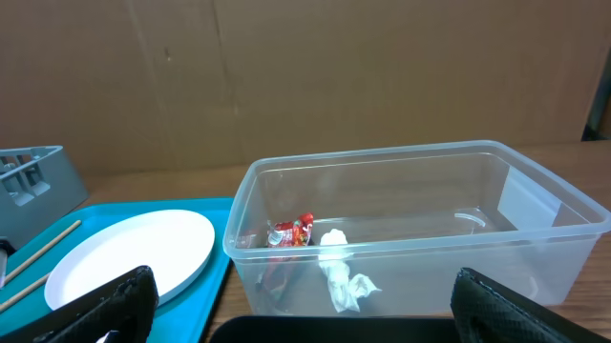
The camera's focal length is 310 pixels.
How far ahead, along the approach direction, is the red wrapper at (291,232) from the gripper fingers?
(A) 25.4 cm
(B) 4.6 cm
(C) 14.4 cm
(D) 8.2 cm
(A)
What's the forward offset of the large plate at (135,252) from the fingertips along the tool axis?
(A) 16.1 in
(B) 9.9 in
(B)
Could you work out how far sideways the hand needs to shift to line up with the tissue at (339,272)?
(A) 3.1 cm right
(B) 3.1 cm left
(A)
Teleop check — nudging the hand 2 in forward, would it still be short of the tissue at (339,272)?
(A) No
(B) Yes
(B)
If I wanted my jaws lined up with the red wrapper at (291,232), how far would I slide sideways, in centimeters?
1.6 cm left
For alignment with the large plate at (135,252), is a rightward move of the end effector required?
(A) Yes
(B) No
(B)
